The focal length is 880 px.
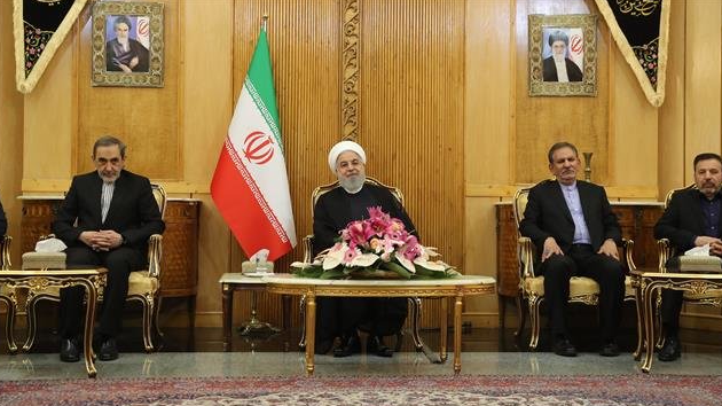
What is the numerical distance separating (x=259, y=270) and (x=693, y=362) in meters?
2.70

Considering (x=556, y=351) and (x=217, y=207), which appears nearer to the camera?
(x=556, y=351)

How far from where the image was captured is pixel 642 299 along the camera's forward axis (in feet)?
16.1

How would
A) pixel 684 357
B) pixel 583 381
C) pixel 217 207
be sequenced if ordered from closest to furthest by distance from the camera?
1. pixel 583 381
2. pixel 684 357
3. pixel 217 207

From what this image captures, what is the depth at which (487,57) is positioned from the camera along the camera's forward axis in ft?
22.6

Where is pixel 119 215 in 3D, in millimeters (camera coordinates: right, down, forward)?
(-1571, 78, 5736)

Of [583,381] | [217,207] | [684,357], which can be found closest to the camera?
[583,381]

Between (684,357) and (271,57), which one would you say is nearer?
(684,357)

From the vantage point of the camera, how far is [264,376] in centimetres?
456

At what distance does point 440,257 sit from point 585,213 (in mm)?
1298

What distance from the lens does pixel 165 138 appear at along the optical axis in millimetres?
6754

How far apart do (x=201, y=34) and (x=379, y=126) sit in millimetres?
1538

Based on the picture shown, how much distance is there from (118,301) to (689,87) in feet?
14.9

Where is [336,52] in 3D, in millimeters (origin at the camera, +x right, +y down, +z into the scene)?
(-190, -1162, 6804)

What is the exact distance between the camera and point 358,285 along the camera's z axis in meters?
4.47

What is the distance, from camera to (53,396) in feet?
13.0

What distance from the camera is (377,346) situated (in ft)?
17.7

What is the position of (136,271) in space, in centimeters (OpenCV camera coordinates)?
(-142, 43, 559)

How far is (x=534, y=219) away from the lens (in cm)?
594

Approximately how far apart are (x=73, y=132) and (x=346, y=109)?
2067 mm

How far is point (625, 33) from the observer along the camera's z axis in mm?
6864

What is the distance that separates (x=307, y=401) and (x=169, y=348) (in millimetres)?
2015

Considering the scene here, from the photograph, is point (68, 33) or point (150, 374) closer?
point (150, 374)
